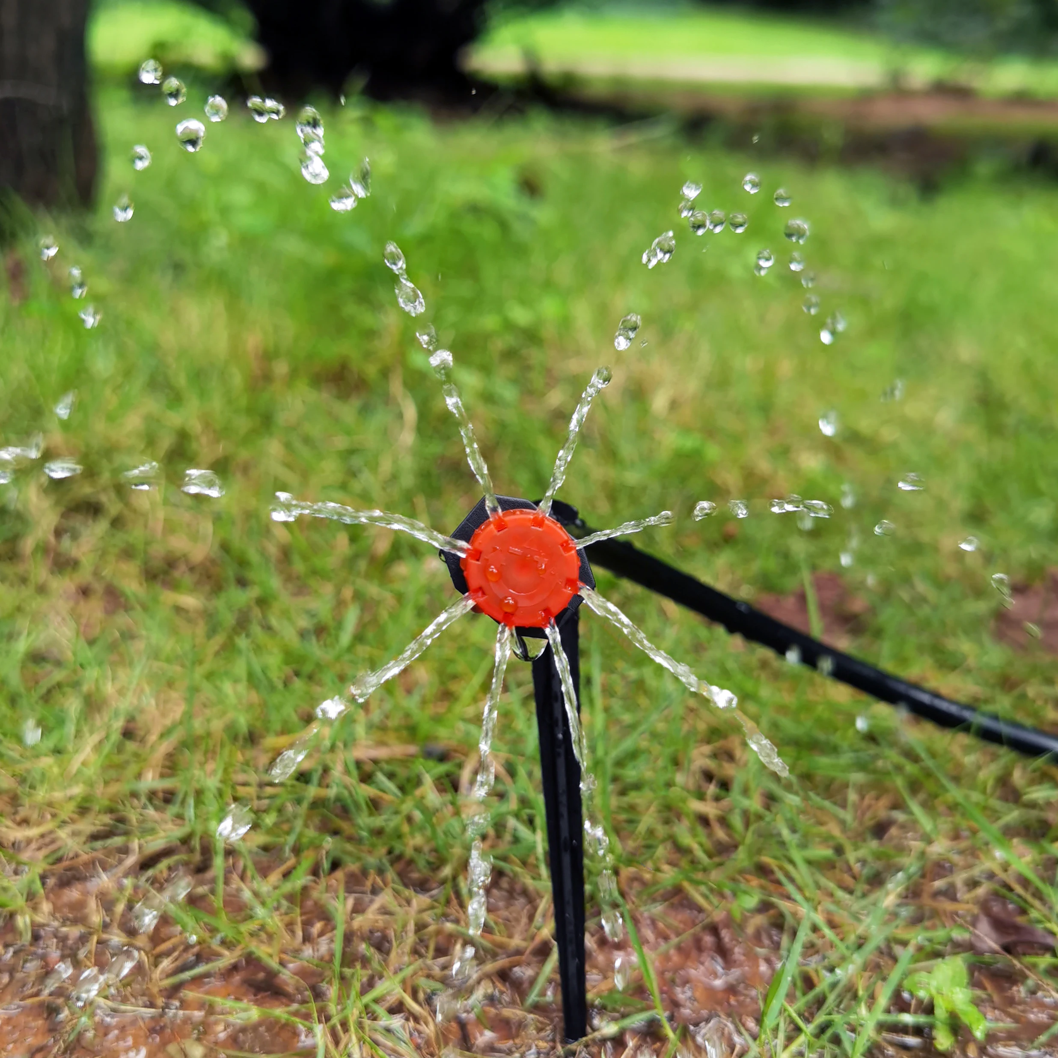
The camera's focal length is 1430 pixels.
I need to know which of pixel (x=866, y=838) and the black plastic stake is farther from the camera. pixel (x=866, y=838)
camera to the orange sprinkler nozzle distance pls
I need it in cm. 26.6
What distance is pixel (x=89, y=677) from the camera at (cm)? 40.3
What's the 3D distance the orange sprinkler nozzle near (x=521, y=568) to the black plastic stake near (x=564, y=822) (cm)? 6.7
